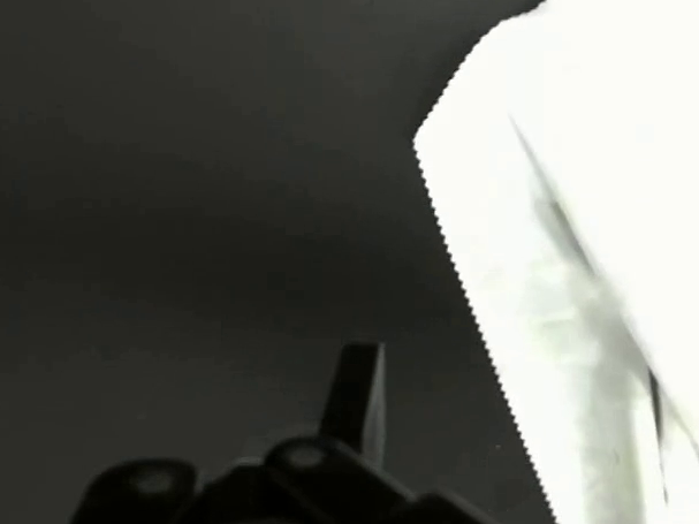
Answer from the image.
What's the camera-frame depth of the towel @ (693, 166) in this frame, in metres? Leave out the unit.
0.252

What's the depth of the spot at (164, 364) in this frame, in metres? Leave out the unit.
0.310

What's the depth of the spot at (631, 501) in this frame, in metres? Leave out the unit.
0.285

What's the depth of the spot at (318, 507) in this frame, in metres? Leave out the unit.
0.105

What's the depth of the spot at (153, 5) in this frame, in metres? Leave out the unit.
0.278

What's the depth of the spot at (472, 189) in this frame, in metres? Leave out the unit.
0.270

